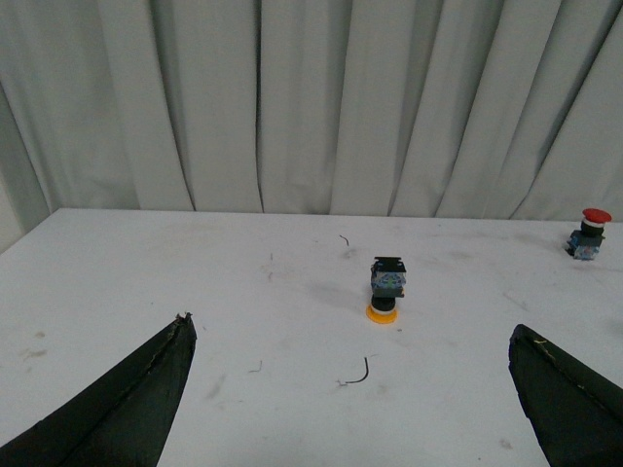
1. Let me know the depth of the point at (x=472, y=188). I need it in inches. Return JSON.
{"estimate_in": 26.2}
2. How far would I have to move to get from the point at (x=588, y=378) to the small yellow-capped push-button near (x=386, y=290) in a straight line, in inches? Return JSON.
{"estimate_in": 14.6}
3. Find the white table. Give the pixel, then the depth in inches. Return JSON.
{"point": [147, 273], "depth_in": 21.4}
4. what is distance between the point at (x=413, y=346) and the red-capped button near (x=591, y=234)
I need it in inches. Return JSON.
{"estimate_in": 14.5}
5. Are the camera and the pale pleated curtain near (x=311, y=97) separated by more than 9.1 inches? Return JSON.
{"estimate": true}
